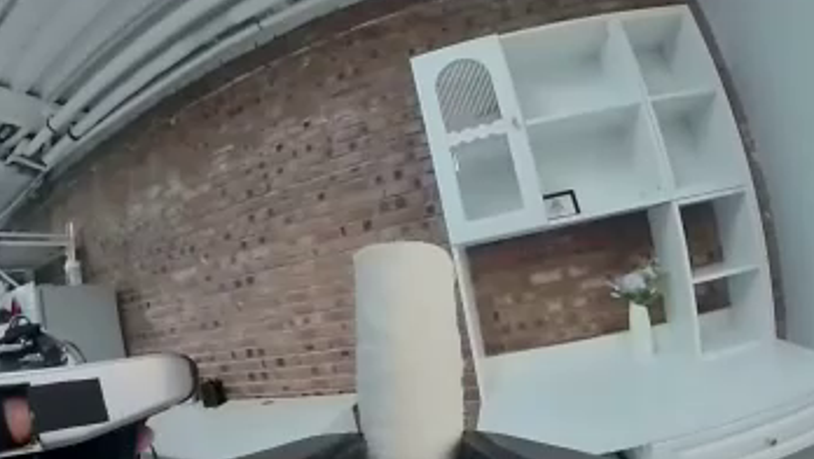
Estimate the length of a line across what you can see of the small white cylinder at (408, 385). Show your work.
Physical size ≈ 3.3 cm
Edges: (356, 387), (461, 384)
Apparent size = √((461 - 356)² + (387 - 384)²) = 105 px
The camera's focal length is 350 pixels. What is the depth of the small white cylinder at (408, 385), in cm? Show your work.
Distance = focal length × physical size / apparent size = 350 × 3.3 / 105 = 11.0 cm
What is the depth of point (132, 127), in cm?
186.8
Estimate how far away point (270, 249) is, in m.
1.581
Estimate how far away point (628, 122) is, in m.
1.079
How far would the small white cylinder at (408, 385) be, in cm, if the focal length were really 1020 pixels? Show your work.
Distance = focal length × physical size / apparent size = 1020 × 3.3 / 105 = 32.1 cm
